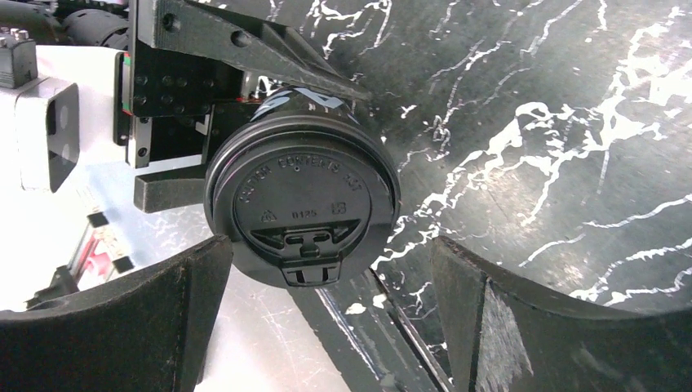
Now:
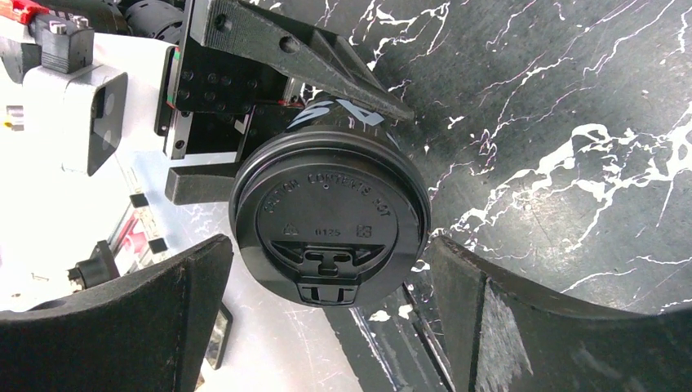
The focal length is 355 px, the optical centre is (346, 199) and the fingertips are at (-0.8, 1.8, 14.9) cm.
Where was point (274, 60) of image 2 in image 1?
[228, 55]
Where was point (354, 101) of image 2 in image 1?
[312, 88]
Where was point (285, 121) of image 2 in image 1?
[245, 117]
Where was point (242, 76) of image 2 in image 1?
[197, 76]
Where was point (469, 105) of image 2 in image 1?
[420, 94]
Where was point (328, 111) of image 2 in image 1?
[288, 100]
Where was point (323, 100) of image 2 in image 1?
[282, 91]
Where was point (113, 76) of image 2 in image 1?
[63, 87]
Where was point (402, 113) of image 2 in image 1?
[360, 94]
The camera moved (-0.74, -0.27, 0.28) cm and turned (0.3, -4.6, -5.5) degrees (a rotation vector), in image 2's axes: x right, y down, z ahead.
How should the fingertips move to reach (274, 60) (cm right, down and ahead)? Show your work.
In image 1: (228, 55)
Lens distortion: too large to triangulate
Depth by eye ~ 18.2 cm
Right of the camera = (x - centre x) * depth / focal length = (274 - 346) * 18.2 / 355 = -3.7 cm
Down from the camera = (y - centre y) * depth / focal length = (60 - 199) * 18.2 / 355 = -7.1 cm
From the fingertips = (right, down, depth) - fingertips = (-3.7, -7.1, 18.2) - (-0.8, 1.8, 14.9) = (-2.9, -8.9, 3.3) cm
Would the fingertips close on that exact spot? no
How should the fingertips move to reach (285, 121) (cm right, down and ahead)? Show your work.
In image 1: (245, 117)
Lens distortion: small
Corrected for the turn = (245, 117) rotated by (-0.3, 4.6, 5.5) degrees = (283, 113)
Parallax in y = 113 - 121 = -8 px, too small to triangulate
Depth by eye ~ 24.6 cm
Right of the camera = (x - centre x) * depth / focal length = (285 - 346) * 24.6 / 355 = -4.2 cm
Down from the camera = (y - centre y) * depth / focal length = (121 - 199) * 24.6 / 355 = -5.4 cm
From the fingertips = (right, down, depth) - fingertips = (-4.2, -5.4, 24.6) - (-0.8, 1.8, 14.9) = (-3.4, -7.2, 9.7) cm
Would the fingertips close on that exact spot? no
